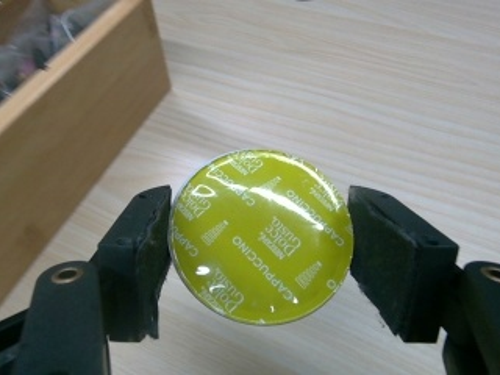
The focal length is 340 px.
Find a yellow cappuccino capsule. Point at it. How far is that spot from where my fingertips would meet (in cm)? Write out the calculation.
Where the fingertips would meet: pixel (255, 207), depth ≈ 11.2 cm
Yellow cappuccino capsule: pixel (263, 238), depth ≈ 8.0 cm
Ahead = object depth - fingertip depth = 8.0 - 11.2 = -3.2 cm
Right of the fingertips ≈ -0.1 cm
Down from the fingertips ≈ 0.6 cm
Total distance = √(ahead² + right² + down²) = √((-3.2)² + (-0.1)² + 0.6²) = 3.3 cm
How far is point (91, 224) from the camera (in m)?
0.202
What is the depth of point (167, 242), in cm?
8.6
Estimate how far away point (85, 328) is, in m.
0.050
